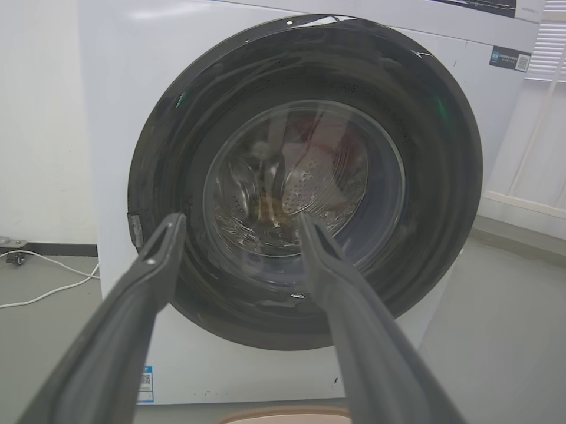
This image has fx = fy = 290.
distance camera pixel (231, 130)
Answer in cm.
Roughly 38.1 cm
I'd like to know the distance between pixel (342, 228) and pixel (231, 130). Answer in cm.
Roughly 26.7 cm
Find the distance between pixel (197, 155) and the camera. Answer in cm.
Roughly 38.0 cm
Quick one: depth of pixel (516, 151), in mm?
Roughly 1576 mm
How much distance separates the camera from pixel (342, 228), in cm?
Roughly 53.0 cm
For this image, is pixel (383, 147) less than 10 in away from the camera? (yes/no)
No
